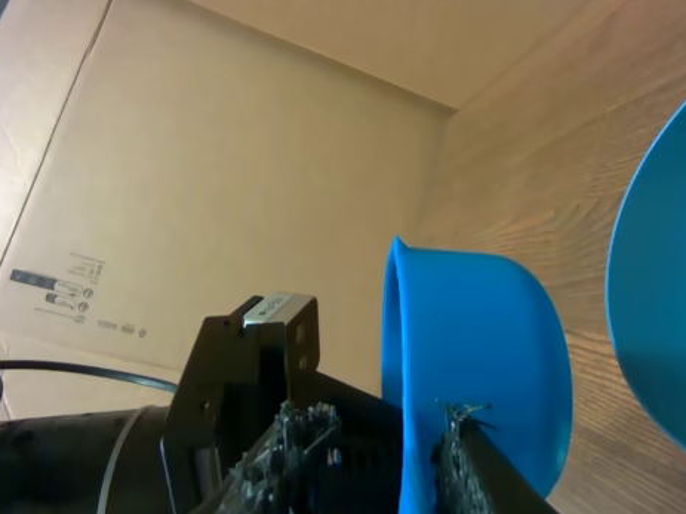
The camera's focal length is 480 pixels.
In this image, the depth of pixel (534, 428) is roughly one hundred ten millimetres.
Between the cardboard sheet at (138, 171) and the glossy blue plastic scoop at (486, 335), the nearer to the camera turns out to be the glossy blue plastic scoop.
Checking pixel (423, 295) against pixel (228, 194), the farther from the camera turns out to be pixel (228, 194).
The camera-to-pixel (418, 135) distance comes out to nine hundred fifteen millimetres.
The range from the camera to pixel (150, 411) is one hundred fifty-seven millimetres.
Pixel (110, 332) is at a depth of seven hundred eighty-three millimetres.
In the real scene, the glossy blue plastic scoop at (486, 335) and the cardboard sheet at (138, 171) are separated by seven hundred eighty-two millimetres, point to point.
